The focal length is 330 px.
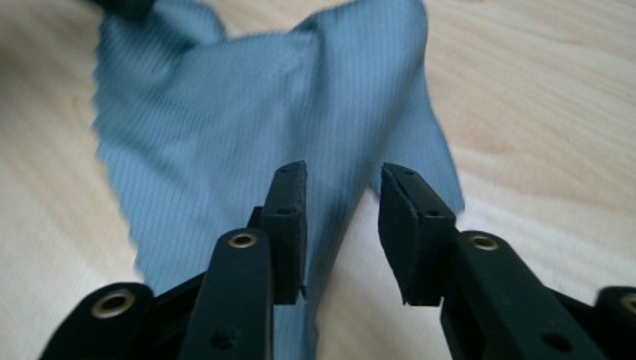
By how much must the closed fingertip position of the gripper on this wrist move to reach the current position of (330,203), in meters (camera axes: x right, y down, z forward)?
(-0.004, 0.000, 0.009)

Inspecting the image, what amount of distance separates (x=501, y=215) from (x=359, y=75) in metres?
0.09

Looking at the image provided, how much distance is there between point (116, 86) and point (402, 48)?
0.16 metres

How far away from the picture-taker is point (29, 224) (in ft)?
0.49

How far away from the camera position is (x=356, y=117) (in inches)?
4.75

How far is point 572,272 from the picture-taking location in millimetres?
138

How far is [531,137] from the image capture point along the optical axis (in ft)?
0.55

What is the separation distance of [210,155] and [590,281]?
0.17 meters

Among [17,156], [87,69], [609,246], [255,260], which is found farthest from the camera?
[87,69]

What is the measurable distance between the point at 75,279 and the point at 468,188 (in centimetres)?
18.2

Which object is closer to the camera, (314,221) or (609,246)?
(314,221)

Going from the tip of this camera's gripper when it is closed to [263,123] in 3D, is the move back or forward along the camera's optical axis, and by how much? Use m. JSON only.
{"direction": "forward", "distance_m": 0.038}

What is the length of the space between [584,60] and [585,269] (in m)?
0.13

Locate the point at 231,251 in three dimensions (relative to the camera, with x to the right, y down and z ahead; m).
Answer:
(-0.018, 0.015, 0.068)

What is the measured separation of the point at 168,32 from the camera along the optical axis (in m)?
0.17

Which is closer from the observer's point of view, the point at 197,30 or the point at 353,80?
the point at 353,80

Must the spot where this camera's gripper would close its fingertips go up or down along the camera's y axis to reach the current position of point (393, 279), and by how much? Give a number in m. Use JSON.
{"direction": "down", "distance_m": 0.034}

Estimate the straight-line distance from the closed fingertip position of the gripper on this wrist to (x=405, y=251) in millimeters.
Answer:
36

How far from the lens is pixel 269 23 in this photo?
209 millimetres

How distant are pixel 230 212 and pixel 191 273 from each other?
29 millimetres

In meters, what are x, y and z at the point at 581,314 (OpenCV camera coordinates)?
(0.050, 0.025, 0.061)

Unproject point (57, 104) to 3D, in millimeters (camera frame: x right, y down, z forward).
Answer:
(-145, -43, 181)

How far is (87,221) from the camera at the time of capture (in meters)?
0.15

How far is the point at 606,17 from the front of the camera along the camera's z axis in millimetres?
207

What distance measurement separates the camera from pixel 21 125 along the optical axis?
17.5 centimetres

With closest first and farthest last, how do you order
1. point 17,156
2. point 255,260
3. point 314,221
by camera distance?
point 255,260, point 314,221, point 17,156

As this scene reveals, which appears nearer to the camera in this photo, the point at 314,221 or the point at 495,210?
the point at 314,221
